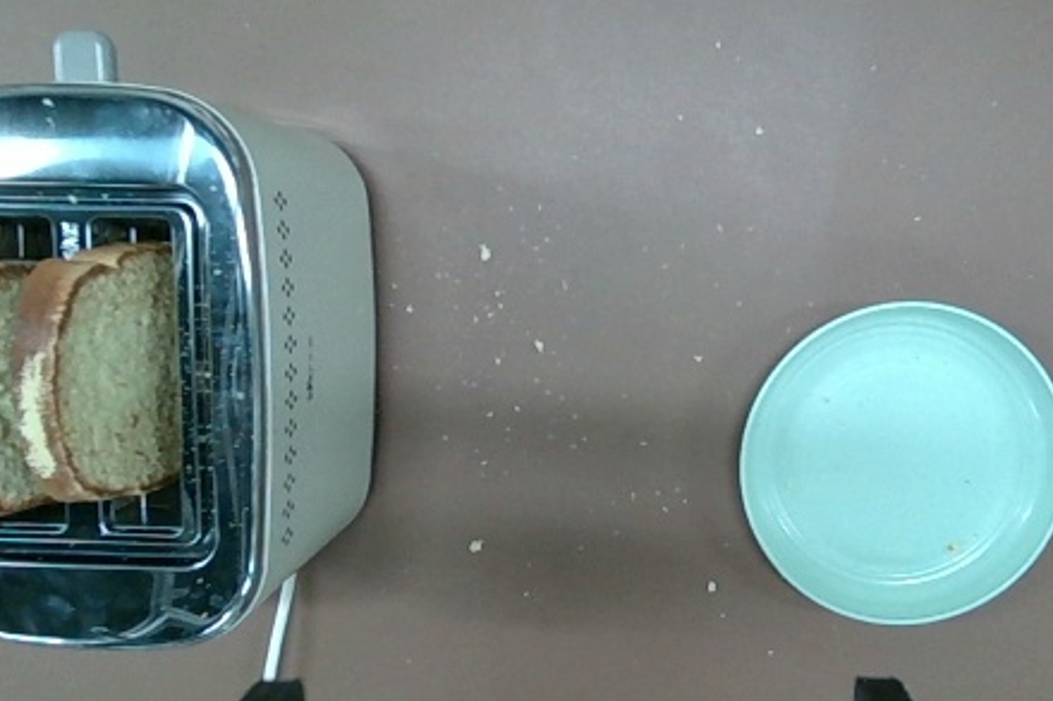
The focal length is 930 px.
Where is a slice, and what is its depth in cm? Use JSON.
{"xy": [94, 355], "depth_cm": 36.6}
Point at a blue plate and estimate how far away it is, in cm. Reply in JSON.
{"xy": [908, 434], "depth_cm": 57.4}
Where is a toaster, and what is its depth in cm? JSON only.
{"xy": [84, 159], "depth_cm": 38.5}
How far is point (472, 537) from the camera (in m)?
0.590
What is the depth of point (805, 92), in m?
0.556
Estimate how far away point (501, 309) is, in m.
0.573
